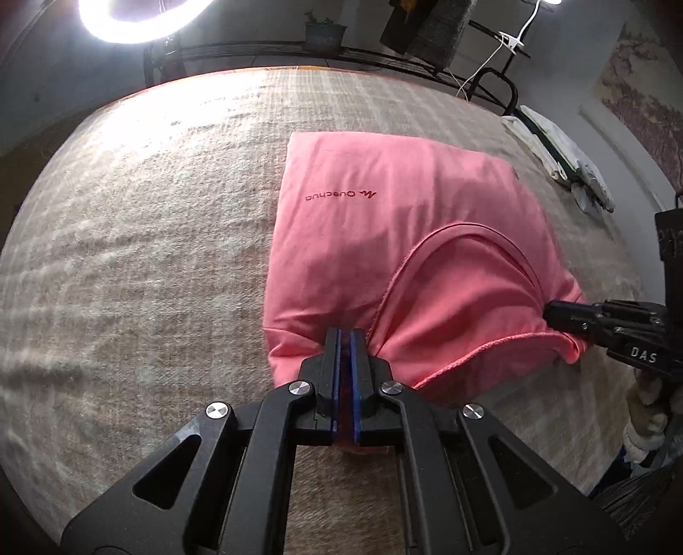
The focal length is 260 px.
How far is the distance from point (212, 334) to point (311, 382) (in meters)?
0.07

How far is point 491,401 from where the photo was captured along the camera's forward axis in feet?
0.43

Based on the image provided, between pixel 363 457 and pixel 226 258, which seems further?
pixel 226 258

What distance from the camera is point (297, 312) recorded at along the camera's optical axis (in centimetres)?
12.6

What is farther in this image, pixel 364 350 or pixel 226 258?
pixel 226 258

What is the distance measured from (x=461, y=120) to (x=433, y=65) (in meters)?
0.51

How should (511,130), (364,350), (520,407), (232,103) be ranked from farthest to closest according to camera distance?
(511,130), (232,103), (520,407), (364,350)

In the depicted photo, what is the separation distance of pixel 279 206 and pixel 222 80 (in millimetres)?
307

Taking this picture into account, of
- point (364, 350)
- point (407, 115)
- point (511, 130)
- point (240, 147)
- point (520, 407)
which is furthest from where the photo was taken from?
point (511, 130)

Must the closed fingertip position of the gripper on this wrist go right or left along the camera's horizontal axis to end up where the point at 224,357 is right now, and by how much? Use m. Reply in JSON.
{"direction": "left", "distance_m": 0.062}

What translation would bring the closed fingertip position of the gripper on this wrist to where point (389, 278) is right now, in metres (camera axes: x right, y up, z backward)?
(0.024, 0.030, -0.002)

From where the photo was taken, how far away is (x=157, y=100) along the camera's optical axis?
0.820 feet

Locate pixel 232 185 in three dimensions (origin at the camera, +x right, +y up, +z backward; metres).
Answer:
(-0.083, 0.064, -0.179)

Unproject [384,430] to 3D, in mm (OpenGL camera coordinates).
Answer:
(12, -48, -66)

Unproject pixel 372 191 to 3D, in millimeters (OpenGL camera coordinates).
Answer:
(18, 47, -153)

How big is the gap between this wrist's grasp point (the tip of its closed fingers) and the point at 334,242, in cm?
4.9

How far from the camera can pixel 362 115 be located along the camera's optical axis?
0.868 feet

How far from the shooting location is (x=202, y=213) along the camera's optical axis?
162 mm

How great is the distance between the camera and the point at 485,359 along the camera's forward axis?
129mm

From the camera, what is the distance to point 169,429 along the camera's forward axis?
96 millimetres

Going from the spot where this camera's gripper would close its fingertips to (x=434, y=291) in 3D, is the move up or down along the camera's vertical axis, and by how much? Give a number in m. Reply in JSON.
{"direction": "up", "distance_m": 0.023}

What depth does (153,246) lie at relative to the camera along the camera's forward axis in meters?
0.14

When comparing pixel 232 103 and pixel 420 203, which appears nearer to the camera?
pixel 420 203

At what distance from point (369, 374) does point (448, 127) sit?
34.4 cm

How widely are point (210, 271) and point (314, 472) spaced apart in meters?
0.13

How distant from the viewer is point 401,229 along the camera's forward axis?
0.462ft

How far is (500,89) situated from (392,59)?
2.635 ft
